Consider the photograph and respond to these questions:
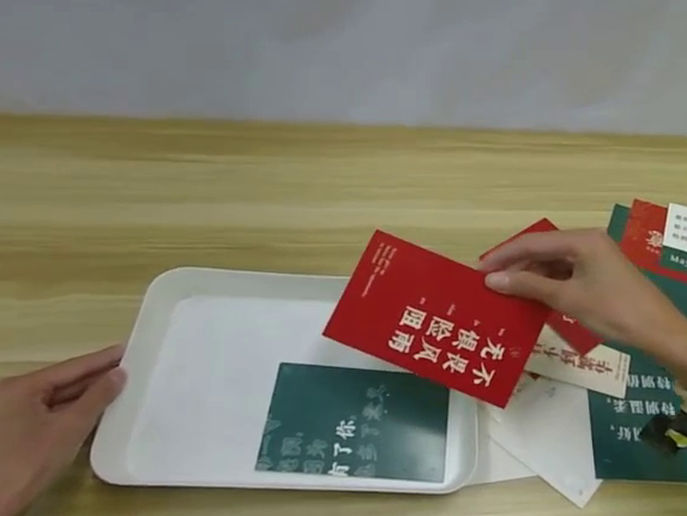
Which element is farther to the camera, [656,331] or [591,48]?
[591,48]

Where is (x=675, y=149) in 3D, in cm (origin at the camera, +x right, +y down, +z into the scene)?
(38.7, -14.1, 65.5)

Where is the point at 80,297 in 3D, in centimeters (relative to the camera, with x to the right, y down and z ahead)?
(-21.7, 3.5, 57.3)

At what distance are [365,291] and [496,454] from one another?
185mm

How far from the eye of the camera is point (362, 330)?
45.0 centimetres

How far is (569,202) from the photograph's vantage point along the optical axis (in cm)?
62.3

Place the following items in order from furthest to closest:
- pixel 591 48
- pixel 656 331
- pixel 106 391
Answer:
pixel 591 48 > pixel 106 391 > pixel 656 331

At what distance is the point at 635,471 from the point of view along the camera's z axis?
46.6cm

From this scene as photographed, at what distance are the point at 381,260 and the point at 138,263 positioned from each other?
0.835ft

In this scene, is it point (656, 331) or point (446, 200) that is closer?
point (656, 331)

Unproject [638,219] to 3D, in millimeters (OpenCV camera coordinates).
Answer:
(310, -45, 602)

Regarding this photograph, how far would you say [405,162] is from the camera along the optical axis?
2.157 feet

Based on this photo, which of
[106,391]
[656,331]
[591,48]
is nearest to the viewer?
[656,331]

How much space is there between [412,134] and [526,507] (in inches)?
17.02

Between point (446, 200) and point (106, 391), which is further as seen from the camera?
point (446, 200)

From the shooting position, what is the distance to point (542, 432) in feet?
1.603

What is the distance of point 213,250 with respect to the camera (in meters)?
0.602

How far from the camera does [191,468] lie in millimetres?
491

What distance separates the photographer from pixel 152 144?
68.0cm

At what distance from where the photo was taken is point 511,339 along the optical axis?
1.409 feet

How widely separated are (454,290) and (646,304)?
135 millimetres

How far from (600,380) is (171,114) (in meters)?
0.539

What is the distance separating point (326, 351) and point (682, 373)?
29.5 cm
